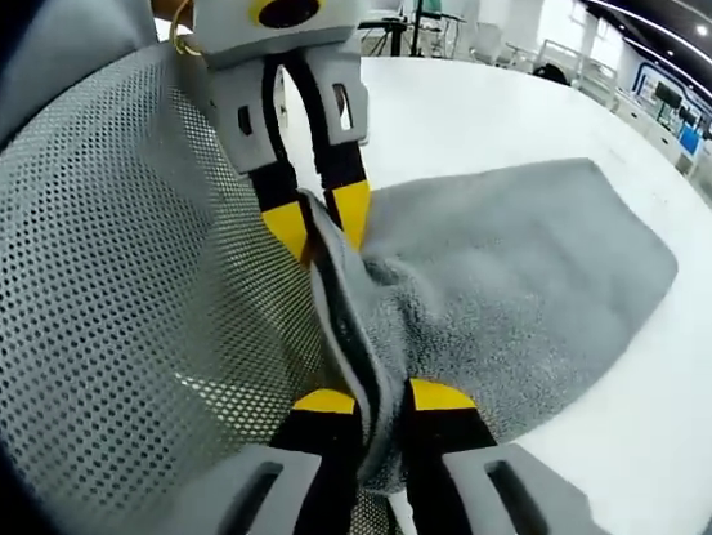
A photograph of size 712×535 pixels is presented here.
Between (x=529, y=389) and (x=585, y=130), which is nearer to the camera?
(x=529, y=389)

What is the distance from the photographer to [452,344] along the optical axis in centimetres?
13.2

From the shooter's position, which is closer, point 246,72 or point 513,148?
point 246,72

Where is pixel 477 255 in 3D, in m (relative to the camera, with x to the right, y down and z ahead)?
(0.081, -0.008, 0.170)

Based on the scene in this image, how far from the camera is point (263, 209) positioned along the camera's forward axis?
139mm

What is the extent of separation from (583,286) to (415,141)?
0.219 m

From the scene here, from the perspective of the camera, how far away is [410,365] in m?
0.123

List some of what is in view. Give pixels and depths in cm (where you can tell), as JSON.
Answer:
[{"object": "mesh chair", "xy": [106, 297]}, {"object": "table", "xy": [464, 102], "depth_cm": 35.7}, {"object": "towel", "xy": [516, 271], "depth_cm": 16.2}]

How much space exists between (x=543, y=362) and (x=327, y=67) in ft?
0.672

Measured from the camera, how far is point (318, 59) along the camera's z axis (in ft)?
0.368

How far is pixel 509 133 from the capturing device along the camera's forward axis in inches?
11.66

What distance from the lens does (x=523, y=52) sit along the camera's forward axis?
2.137 meters

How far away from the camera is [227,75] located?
102 millimetres

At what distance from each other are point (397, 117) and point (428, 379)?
1.006 feet

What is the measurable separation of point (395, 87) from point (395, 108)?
117mm

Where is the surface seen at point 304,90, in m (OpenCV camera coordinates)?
(-0.030, -0.098, 0.128)

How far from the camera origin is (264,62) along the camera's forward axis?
0.105m

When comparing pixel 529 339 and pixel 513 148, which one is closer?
pixel 529 339
